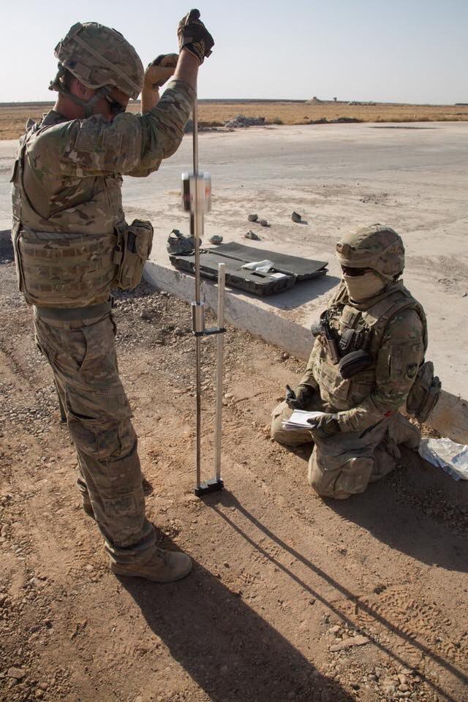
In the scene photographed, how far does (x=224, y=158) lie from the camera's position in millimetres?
14992

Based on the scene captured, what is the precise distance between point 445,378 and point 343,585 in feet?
5.72

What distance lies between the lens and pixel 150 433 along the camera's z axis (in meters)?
3.79

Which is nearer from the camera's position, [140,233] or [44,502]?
[140,233]

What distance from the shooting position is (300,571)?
107 inches

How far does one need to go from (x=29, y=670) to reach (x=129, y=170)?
2.06 metres

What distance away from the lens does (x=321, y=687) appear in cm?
219

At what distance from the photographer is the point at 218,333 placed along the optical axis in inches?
110

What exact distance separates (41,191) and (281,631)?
2.09 meters

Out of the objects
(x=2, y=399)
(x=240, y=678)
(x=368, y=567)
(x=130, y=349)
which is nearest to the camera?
(x=240, y=678)

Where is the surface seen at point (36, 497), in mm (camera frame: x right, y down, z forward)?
(-1143, 847, 3176)

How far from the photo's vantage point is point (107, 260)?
2336 mm

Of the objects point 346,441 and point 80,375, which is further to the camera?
point 346,441

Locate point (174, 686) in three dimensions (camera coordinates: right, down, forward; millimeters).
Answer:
(-238, 1339, 2195)

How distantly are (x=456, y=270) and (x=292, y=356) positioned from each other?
238 cm

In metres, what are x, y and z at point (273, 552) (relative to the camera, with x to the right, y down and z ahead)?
(0.20, 1.03, 2.82)

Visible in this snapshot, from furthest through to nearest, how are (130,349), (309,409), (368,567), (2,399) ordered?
(130,349)
(2,399)
(309,409)
(368,567)

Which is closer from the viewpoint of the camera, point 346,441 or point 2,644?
point 2,644

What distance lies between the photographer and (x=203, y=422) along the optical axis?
12.8ft

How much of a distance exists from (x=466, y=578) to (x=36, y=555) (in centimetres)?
214

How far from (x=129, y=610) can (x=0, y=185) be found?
1012 centimetres

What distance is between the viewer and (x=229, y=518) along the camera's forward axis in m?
3.03

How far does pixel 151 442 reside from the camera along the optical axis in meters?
3.70
